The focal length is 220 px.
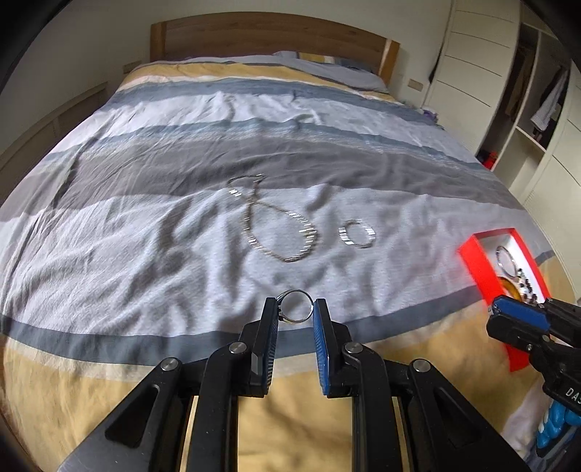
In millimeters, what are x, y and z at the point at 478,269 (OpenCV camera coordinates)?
(247, 30, 228)

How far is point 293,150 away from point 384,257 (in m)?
0.233

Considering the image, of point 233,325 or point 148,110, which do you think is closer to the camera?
point 233,325

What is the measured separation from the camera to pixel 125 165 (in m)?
0.266

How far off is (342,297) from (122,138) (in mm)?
519

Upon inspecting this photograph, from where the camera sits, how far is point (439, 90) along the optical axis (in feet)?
4.371

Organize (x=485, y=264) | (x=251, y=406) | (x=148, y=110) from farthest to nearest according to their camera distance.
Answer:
1. (x=148, y=110)
2. (x=485, y=264)
3. (x=251, y=406)

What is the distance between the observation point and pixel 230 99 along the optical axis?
54.1 centimetres

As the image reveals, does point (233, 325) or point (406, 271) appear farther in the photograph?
point (406, 271)

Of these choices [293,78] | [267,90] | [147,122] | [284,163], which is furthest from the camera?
[293,78]

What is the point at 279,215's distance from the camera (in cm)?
24.3

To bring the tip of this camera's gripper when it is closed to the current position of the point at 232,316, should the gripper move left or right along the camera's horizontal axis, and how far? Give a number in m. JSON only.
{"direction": "left", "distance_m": 0.048}

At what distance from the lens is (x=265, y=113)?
47.7 centimetres

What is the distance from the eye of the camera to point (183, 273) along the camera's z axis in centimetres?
17.6

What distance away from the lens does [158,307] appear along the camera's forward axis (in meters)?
0.150

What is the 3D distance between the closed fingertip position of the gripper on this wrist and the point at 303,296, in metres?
0.057

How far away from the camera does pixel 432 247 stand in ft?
0.845

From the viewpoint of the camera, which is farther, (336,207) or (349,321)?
(336,207)

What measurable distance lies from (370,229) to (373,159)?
214mm

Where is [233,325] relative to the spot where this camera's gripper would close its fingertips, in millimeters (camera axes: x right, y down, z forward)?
(-47, 24, 27)

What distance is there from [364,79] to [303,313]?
1.576 meters

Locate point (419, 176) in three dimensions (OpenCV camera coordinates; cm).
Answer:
(25.1, -14.4, 38.8)

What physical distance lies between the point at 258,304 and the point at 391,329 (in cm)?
11.7

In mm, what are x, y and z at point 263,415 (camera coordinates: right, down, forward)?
(-21, 113, 118)

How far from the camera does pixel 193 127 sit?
380mm

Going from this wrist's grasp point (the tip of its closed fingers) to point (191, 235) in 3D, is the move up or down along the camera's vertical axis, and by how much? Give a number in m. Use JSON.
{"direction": "up", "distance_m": 0.046}

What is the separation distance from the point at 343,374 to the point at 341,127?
0.557 meters
